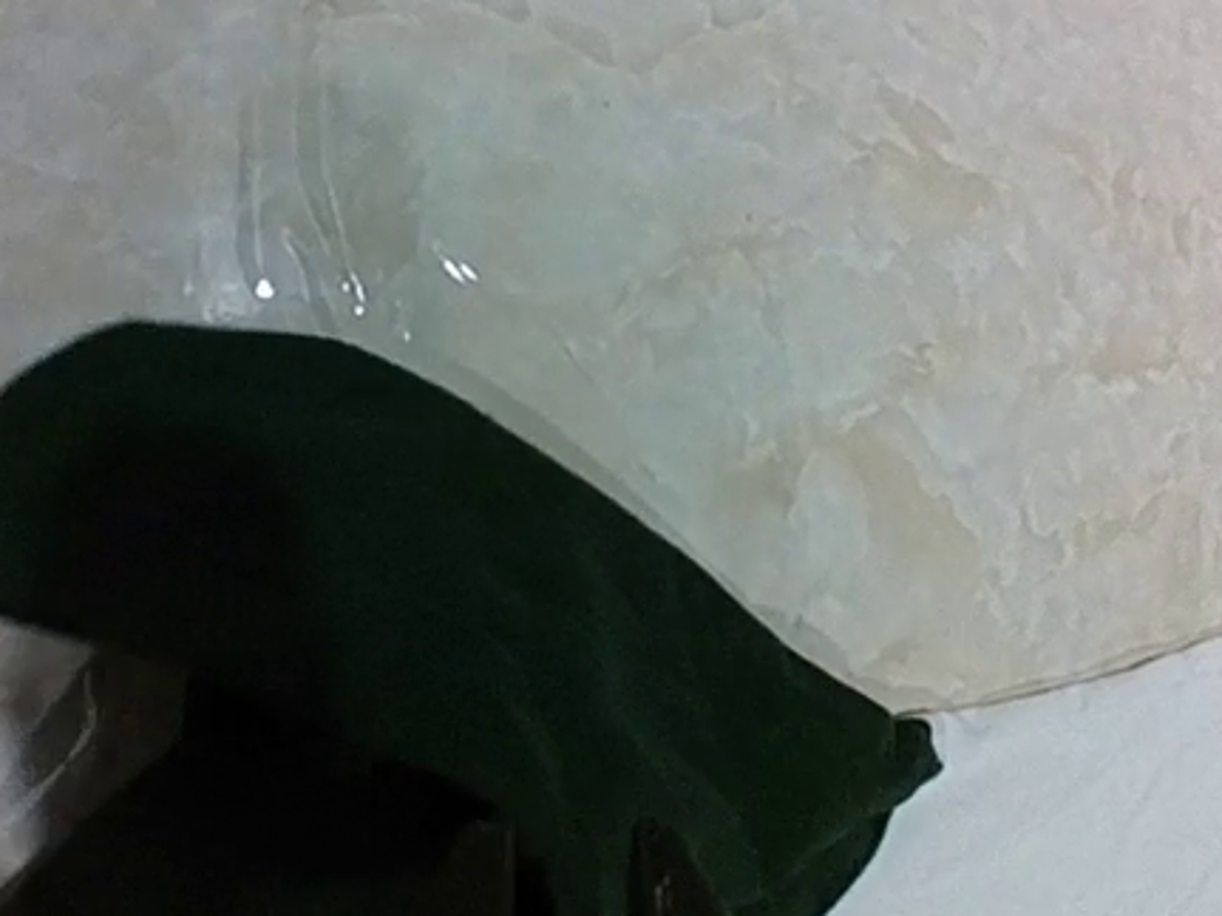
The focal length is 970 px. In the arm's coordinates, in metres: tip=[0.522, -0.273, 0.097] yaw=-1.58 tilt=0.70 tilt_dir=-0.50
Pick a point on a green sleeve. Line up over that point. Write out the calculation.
Green sleeve: pixel (381, 605)
Spot straight below the gripper: (417, 730)
Gap right in the picture: about -0.006 m
Gap up in the picture: about 0.022 m
Picture right, in the arm's axes = (cos(yaw), sin(yaw)) = (cos(-1.58), sin(-1.58)) = (-0.009, -1.000)
Picture up, in the arm's axes = (-sin(yaw), cos(yaw)) = (1.000, -0.009)
Move = gap right * picture right + gap up * picture up = -0.006 * (-0.009, -1.000) + 0.022 * (1.000, -0.009) = (0.022, 0.006) m
Target = tip + move = (0.522, -0.273) + (0.022, 0.006) = (0.544, -0.267) m
Distance to move = sqrt(0.022^2 + 0.006^2) = 0.023 m
Lined up before the move (within 0.02 m)? 0.023 >= 0.02, so no
